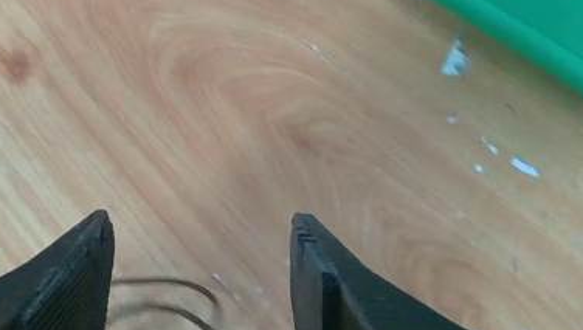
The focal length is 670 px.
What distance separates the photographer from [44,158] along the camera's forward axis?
254mm

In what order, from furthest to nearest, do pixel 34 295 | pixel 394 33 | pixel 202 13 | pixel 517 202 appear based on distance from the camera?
1. pixel 202 13
2. pixel 394 33
3. pixel 517 202
4. pixel 34 295

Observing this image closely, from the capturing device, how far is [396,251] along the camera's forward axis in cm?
21.6

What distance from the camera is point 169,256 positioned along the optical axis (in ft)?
0.760

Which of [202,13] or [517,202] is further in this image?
[202,13]

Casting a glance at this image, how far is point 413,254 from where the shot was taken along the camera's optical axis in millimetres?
214

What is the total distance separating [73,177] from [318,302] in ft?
0.551

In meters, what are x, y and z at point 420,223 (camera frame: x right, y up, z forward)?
(0.040, -0.018, 0.216)

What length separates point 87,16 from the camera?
26.7cm

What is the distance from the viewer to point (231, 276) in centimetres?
22.5

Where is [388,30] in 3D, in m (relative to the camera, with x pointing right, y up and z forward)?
(0.033, 0.047, 0.236)

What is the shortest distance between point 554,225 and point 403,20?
0.274ft

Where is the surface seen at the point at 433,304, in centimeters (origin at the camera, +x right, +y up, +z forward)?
(4.3, -4.2, 20.9)

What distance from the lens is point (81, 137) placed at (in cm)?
25.3

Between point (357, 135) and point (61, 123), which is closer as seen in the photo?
point (357, 135)

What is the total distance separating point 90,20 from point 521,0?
6.52 inches

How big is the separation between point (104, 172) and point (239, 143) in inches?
2.11

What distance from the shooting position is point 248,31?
248 millimetres

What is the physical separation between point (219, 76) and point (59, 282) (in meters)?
0.155

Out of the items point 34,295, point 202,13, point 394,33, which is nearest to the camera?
point 34,295

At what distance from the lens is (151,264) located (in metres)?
0.233

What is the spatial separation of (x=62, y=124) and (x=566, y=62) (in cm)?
17.9
